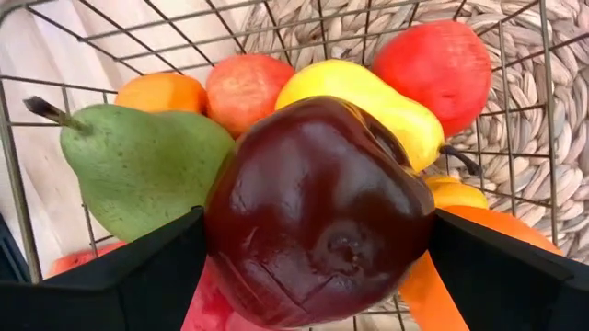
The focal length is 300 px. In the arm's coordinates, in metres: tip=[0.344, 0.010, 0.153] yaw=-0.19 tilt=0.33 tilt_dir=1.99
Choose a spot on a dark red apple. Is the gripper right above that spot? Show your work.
Dark red apple: at (321, 211)
Spot straight below the gripper: (322, 217)
Offset right in the image ≈ 0.002 m
Offset up in the image ≈ 0.009 m
Image right, in the arm's axes = (cos(yaw), sin(yaw)) = (cos(-0.19), sin(-0.19)) = (0.982, -0.189)
Image up, in the arm's axes = (-sin(yaw), cos(yaw)) = (0.189, 0.982)
Move = offset right · image right + offset up · image up = 0.002 · (0.982, -0.189) + 0.009 · (0.189, 0.982) = (0.004, 0.008) m
New position = tip + move = (0.344, 0.010) + (0.004, 0.008) = (0.348, 0.018) m
Length of the move = √(0.004² + 0.008²) = 0.009 m
Lined up (within 0.02 m)? 0.009 < 0.02, so yes
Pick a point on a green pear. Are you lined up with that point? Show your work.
Green pear: at (138, 161)
Spot straight below the gripper: (322, 217)
Offset right in the image ≈ -0.071 m
Offset up in the image ≈ 0.019 m
Image right, in the arm's axes = (cos(yaw), sin(yaw)) = (cos(-0.19), sin(-0.19)) = (0.982, -0.189)
Image up, in the arm's axes = (-sin(yaw), cos(yaw)) = (0.189, 0.982)
Move = offset right · image right + offset up · image up = -0.071 · (0.982, -0.189) + 0.019 · (0.189, 0.982) = (-0.066, 0.032) m
New position = tip + move = (0.344, 0.010) + (-0.066, 0.032) = (0.278, 0.042) m
Length of the move = √((-0.066)² + 0.032²) = 0.073 m
Lined up (within 0.02 m)? 0.073 ≥ 0.02, so no
